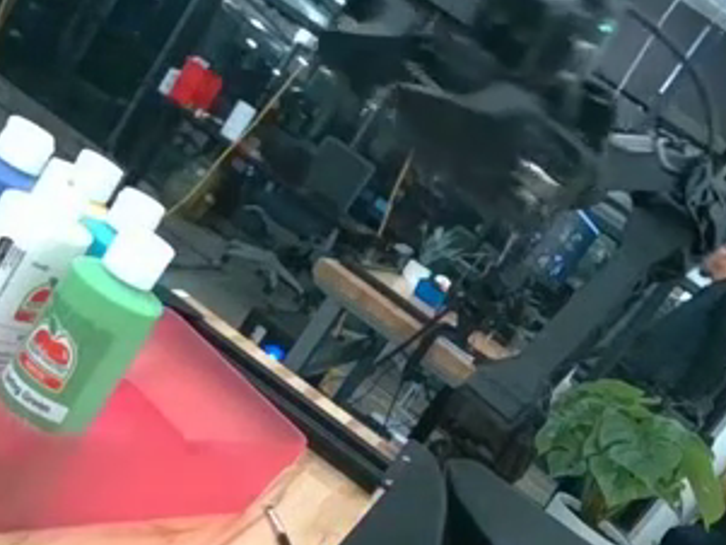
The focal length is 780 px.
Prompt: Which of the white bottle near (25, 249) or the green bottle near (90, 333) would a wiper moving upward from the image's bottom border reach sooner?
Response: the green bottle

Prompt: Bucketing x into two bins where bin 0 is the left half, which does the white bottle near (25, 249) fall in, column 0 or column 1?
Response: column 0

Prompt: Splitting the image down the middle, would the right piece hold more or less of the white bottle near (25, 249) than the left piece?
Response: less

